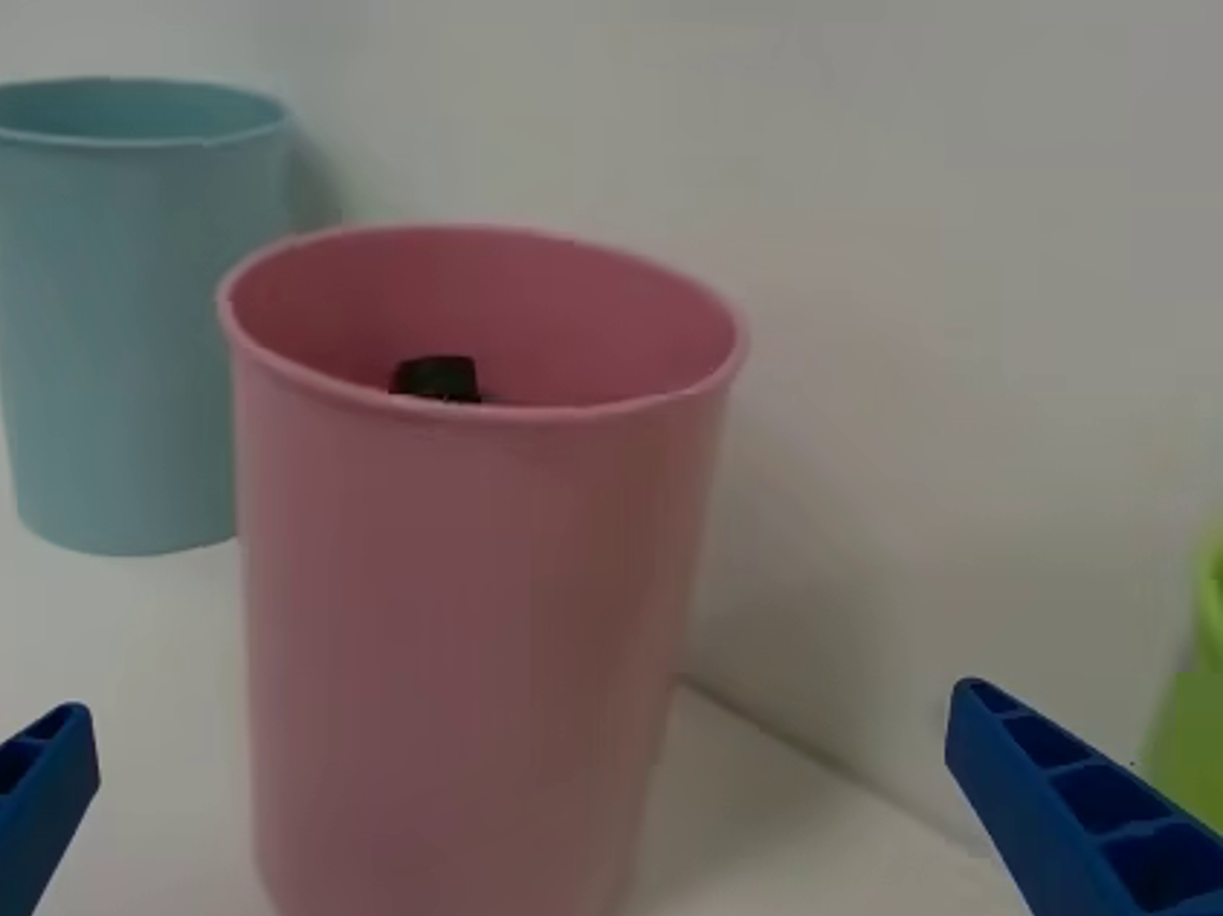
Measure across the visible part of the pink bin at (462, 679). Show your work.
True span ~ 14.2 cm
Edge pixels: (246, 617), (689, 597)
Span in pixels = sqrt((689 - 246)**2 + (617 - 597)**2) = 443 px
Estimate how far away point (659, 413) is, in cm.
30.8
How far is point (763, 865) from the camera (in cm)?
45.0
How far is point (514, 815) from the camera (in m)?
0.357
